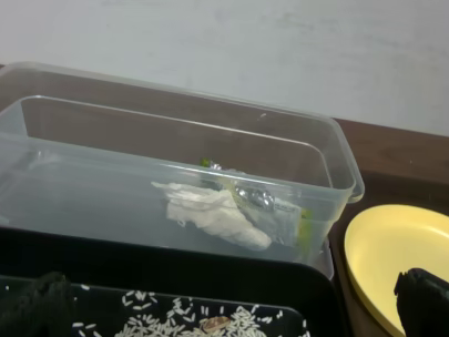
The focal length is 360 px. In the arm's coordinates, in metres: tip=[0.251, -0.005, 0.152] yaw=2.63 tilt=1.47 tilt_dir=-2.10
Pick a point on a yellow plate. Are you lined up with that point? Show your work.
Yellow plate: at (401, 237)
Going straight down, the gripper lands: below the image
Gap right in the image ~ 0.202 m
Gap up in the image ~ 0.210 m
Image right, in the arm's axes = (cos(yaw), sin(yaw)) = (cos(2.63), sin(2.63)) = (-0.872, 0.490)
Image up, in the arm's axes = (-sin(yaw), cos(yaw)) = (-0.490, -0.872)
Move = gap right * image right + gap up * image up = 0.202 * (-0.872, 0.490) + 0.210 * (-0.490, -0.872) = (-0.279, -0.084) m
New position = tip + move = (0.251, -0.005) + (-0.279, -0.084) = (-0.028, -0.089) m
Distance to move = sqrt((-0.279)**2 + (-0.084)**2) = 0.291 m
Lined up (within 0.02 m)? 0.291 >= 0.02, so no
